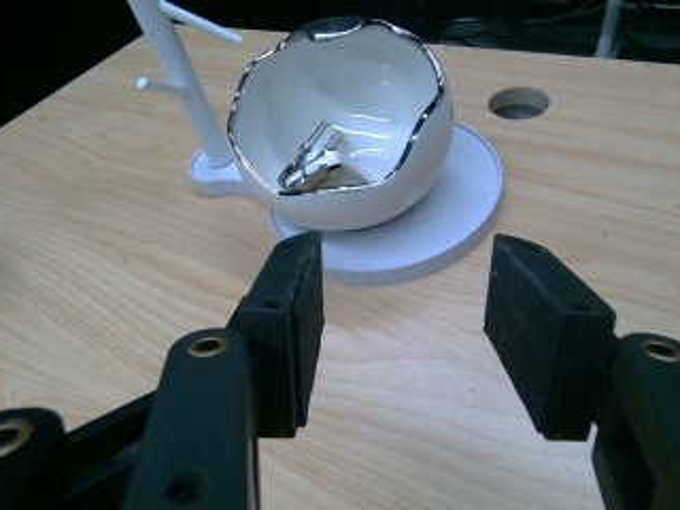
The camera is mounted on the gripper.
camera-to-bowl seen at (345, 128) distance: 0.333m
farther one between the spot at (200, 194) and the spot at (141, 287): The spot at (200, 194)
depth at the spot at (426, 457): 0.217m
the spot at (181, 213) camera distance: 0.381m
the spot at (173, 147) observed depth: 0.451m
